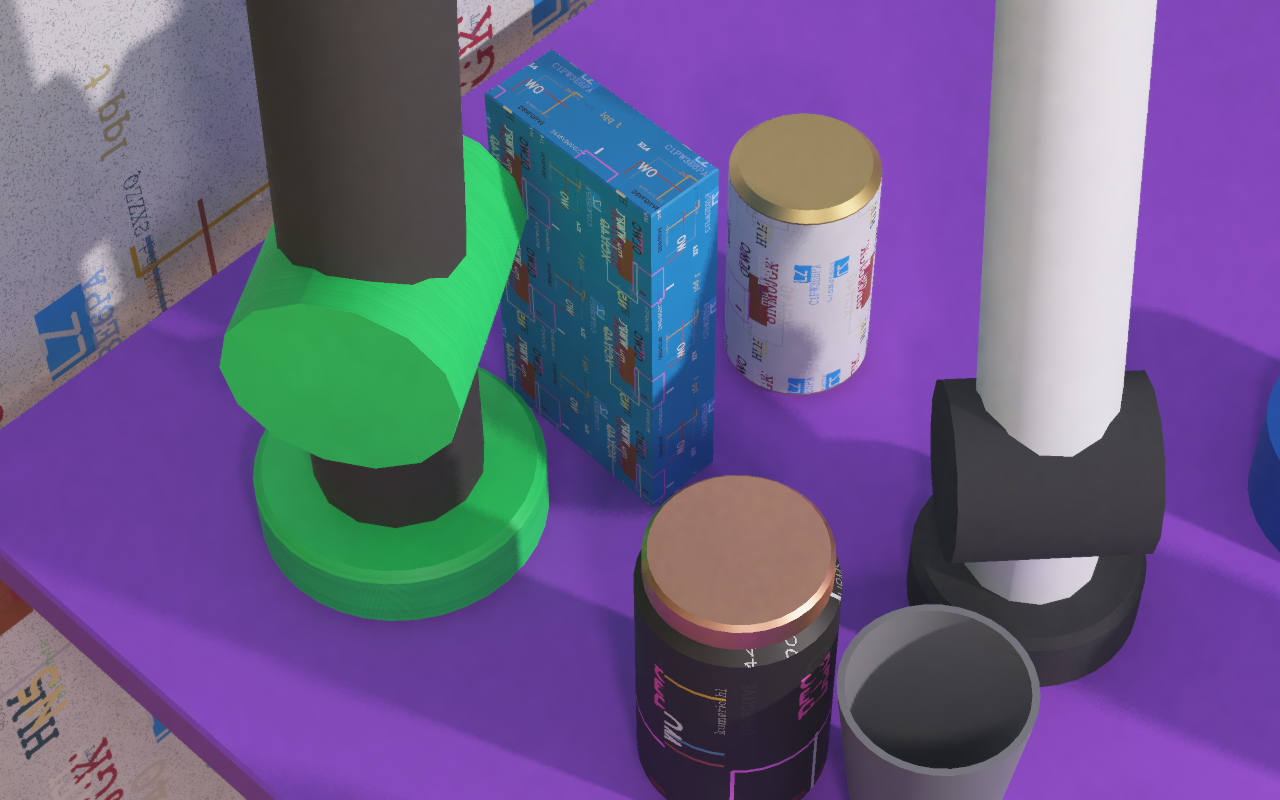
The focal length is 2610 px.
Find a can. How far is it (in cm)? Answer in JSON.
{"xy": [800, 252], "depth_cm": 111.6}
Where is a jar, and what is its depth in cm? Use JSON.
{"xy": [735, 641], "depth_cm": 95.3}
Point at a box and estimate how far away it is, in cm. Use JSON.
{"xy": [609, 276], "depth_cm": 106.2}
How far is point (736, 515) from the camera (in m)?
0.98
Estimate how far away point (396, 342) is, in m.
0.98
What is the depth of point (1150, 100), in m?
1.31
